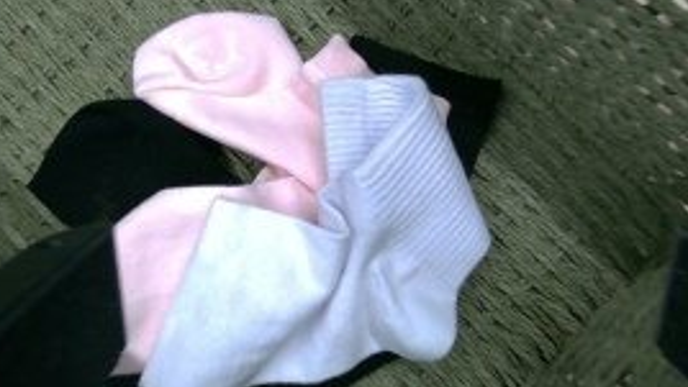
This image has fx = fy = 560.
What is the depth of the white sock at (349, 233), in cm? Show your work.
Real size ~ 13.3 cm
Endpoints: (287, 381), (415, 79)
Size in the image = sqrt((415 - 287)**2 + (381 - 79)**2) = 328 px
Distance from the camera = focal length * real size / size in the image = 560 * 13.3 / 328 = 22.7 cm
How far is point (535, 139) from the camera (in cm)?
25.7
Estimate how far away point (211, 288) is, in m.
0.214
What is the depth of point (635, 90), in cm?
20.7
